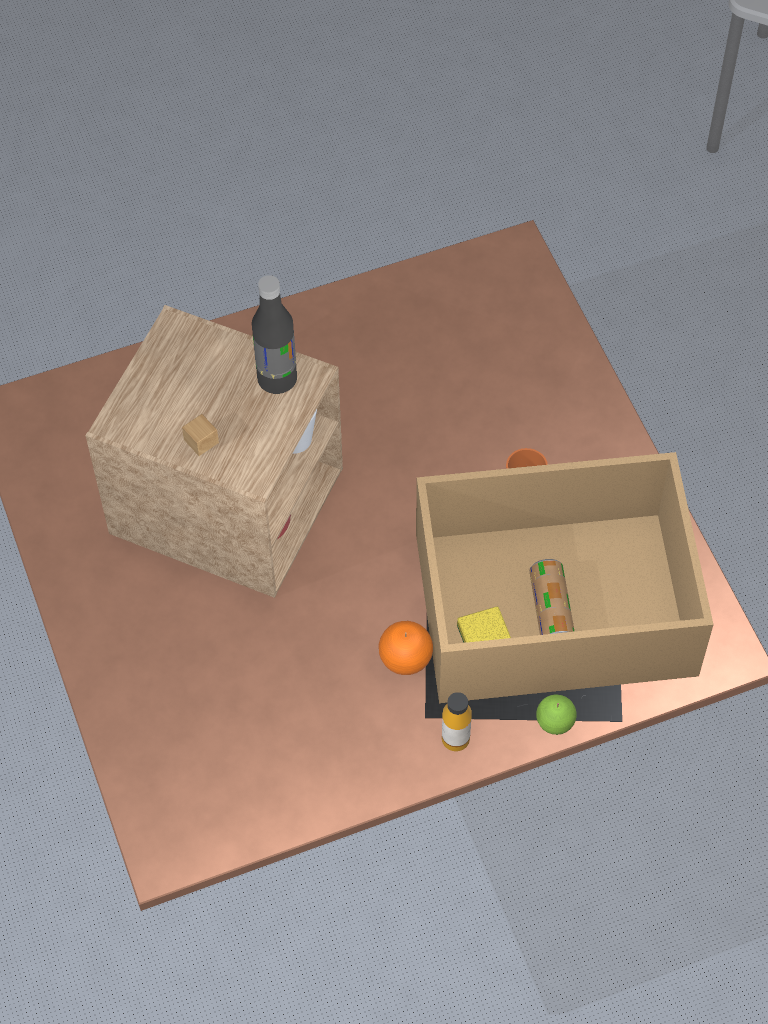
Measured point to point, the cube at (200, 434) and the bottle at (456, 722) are 0.6 m apart.
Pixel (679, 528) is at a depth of 3.1 m.
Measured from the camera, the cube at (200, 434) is 3.0 m away.
